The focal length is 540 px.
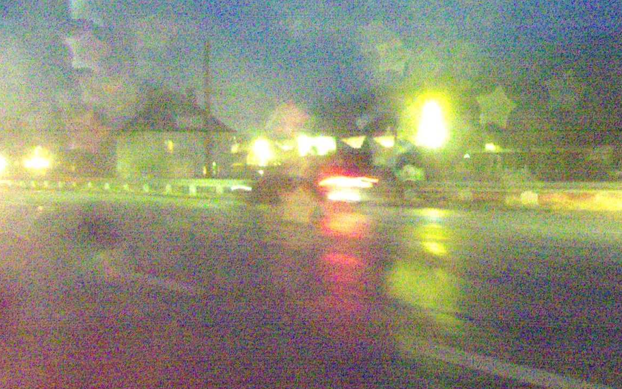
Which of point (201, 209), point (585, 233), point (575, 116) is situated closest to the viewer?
point (585, 233)

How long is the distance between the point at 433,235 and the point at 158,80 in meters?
8.16

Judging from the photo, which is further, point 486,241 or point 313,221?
point 313,221

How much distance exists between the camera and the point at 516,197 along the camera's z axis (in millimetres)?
15681

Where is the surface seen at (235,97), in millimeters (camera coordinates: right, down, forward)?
(-5721, -7162, 40672)

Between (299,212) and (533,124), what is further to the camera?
(533,124)

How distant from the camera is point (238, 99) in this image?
135 ft

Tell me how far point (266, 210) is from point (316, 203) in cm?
192

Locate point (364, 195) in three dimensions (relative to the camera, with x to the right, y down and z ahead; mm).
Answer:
(1453, 15, 14486)

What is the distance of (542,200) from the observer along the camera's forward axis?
16.5m

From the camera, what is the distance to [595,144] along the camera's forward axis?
50.6m

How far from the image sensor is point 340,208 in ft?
49.0

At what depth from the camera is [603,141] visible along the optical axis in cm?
4960

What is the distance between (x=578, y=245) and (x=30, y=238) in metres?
10.3

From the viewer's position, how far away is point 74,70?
283 cm

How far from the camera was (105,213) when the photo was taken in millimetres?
16683

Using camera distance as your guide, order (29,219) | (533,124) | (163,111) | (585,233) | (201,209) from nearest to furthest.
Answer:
(585,233)
(29,219)
(201,209)
(533,124)
(163,111)

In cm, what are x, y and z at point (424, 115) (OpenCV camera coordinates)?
(1336, -907, 6197)

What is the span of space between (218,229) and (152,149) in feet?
218

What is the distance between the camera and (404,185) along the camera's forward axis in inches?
707

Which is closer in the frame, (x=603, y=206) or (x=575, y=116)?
(x=603, y=206)

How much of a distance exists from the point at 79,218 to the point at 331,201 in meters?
6.95

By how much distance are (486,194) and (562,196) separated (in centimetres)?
247
